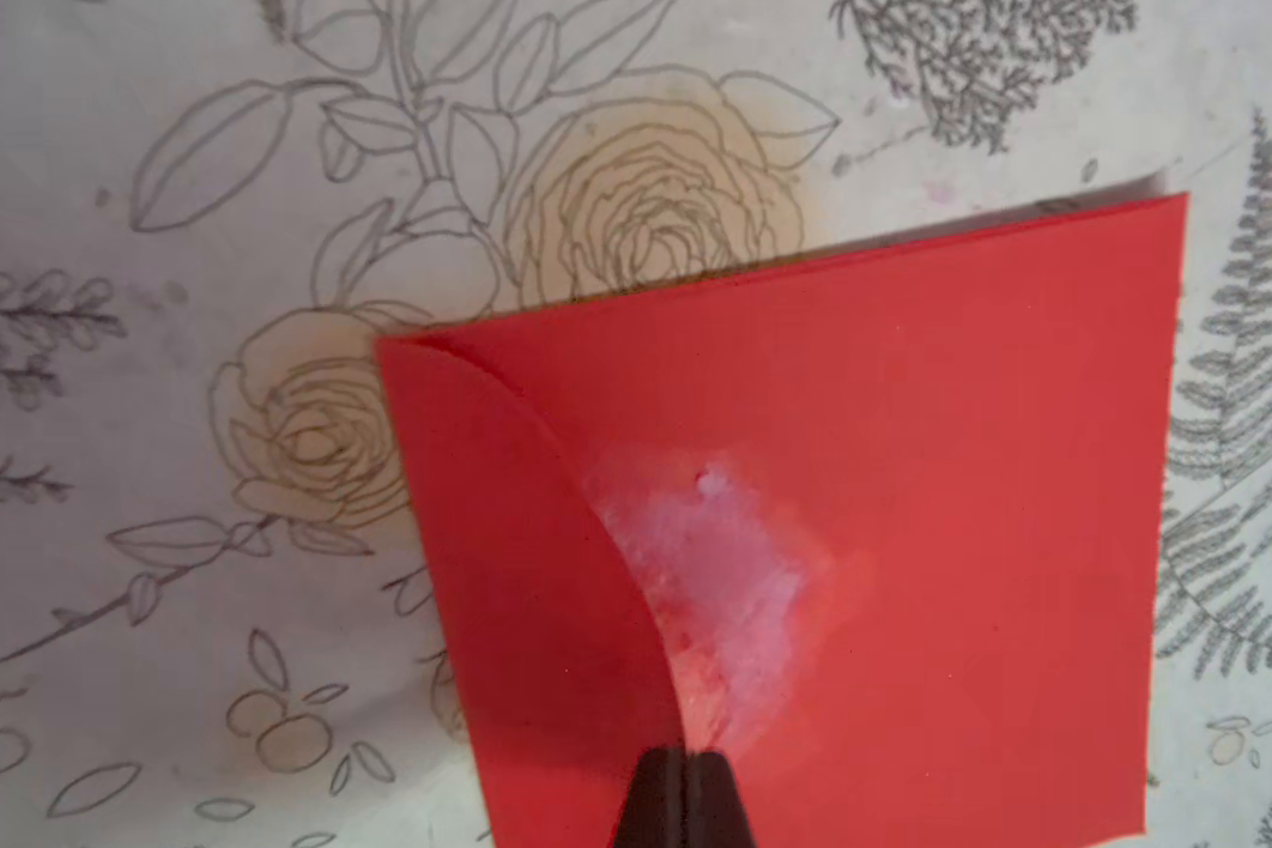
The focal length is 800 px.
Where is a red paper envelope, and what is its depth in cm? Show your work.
Position in the image: (792, 497)
Opposite edges: (456, 677), (1158, 535)
Span in the image = sqrt((1158 - 456)^2 + (677 - 535)^2) = 716 px
Actual span ≈ 10.6 cm
Depth = focal length * actual span / span in the image = 800 * 10.6 / 716 = 11.8 cm
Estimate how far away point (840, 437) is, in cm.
10.8
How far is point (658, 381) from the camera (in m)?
0.10
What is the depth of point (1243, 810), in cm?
15.5
